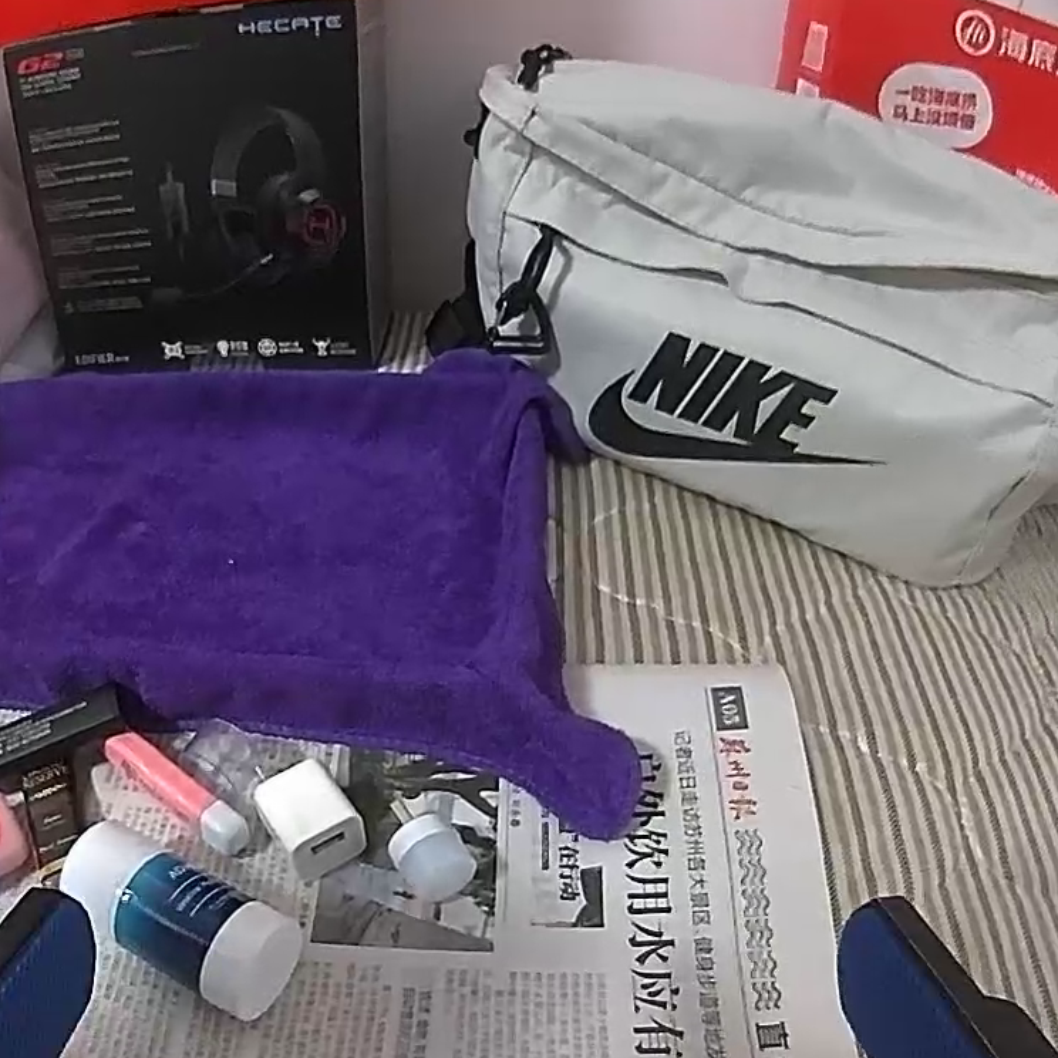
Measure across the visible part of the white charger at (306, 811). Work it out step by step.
Actual size ≈ 3.7 cm
Edges: (282, 772), (340, 865)
Apparent size = sqrt((340 - 282)^2 + (865 - 772)^2) = 110 px
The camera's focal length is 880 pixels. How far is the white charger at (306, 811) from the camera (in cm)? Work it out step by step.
Distance = focal length * actual size / apparent size = 880 * 3.7 / 110 = 29.6 cm
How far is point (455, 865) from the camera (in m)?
0.277
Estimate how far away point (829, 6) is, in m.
0.343
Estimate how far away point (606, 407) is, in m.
0.415
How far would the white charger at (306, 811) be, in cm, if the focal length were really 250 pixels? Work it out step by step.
Distance = focal length * actual size / apparent size = 250 * 3.7 / 110 = 8.4 cm
